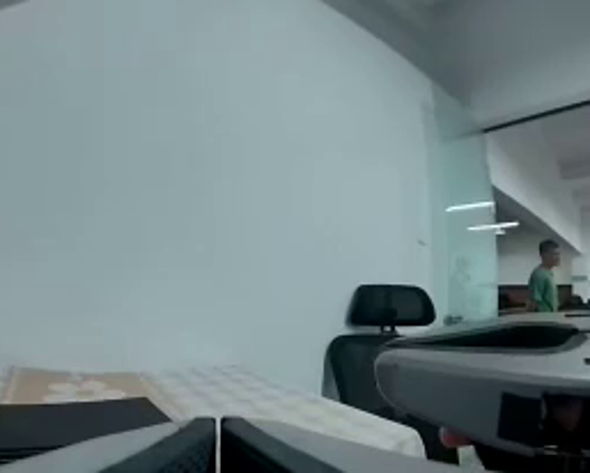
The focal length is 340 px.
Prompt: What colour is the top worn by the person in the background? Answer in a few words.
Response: Green

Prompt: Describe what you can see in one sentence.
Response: An office-like room with a large plain wall, a table with a checked cloth, a black chair with a headrest, a grey piece of equipment on the right, and a person standing in the background beyond a glass panel.

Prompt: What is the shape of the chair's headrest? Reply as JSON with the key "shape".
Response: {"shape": "rounded rectangle"}

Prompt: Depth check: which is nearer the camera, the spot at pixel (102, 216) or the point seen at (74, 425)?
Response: The point seen at (74, 425) is closer.

